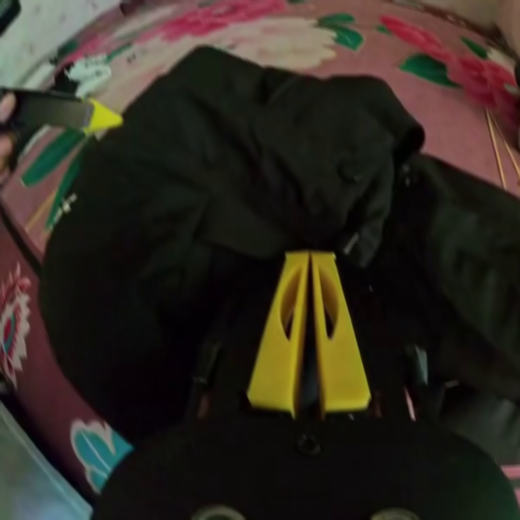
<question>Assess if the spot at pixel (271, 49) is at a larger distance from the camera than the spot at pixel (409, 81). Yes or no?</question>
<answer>yes</answer>
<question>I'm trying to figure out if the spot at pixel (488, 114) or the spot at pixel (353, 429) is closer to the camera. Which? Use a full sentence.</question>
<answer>Measured from the camera, the closer of the spot at pixel (488, 114) and the spot at pixel (353, 429) is the spot at pixel (353, 429).</answer>
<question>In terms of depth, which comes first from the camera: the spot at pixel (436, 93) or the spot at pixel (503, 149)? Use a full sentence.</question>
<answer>Between the spot at pixel (436, 93) and the spot at pixel (503, 149), the one that comes first in depth is the spot at pixel (503, 149).</answer>
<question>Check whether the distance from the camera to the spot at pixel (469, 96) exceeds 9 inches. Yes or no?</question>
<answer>yes</answer>
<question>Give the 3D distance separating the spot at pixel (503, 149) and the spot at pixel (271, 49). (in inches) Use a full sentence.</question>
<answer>The spot at pixel (503, 149) and the spot at pixel (271, 49) are 22.8 inches apart.</answer>
